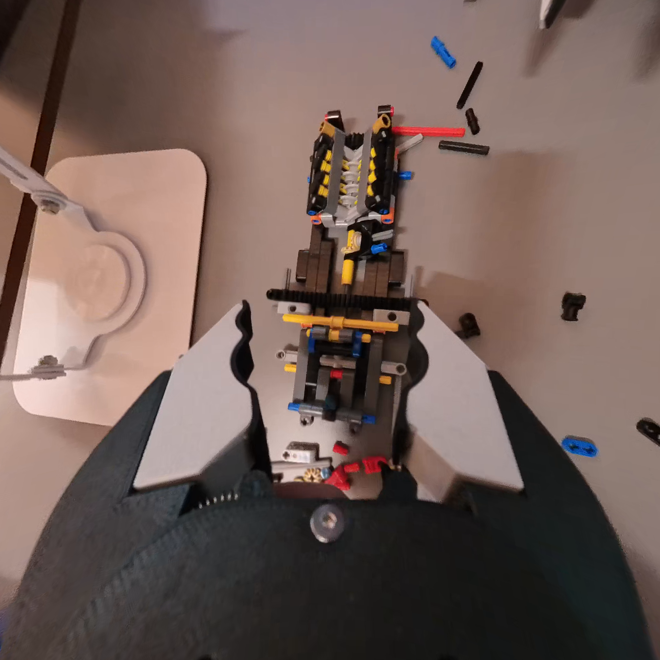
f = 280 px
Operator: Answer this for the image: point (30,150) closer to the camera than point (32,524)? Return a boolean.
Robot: false
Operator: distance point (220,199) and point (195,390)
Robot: 190 millimetres
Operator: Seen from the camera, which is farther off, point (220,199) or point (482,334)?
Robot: point (220,199)
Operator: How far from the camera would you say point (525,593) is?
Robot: 41 millimetres
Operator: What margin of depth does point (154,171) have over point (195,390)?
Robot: 149 millimetres
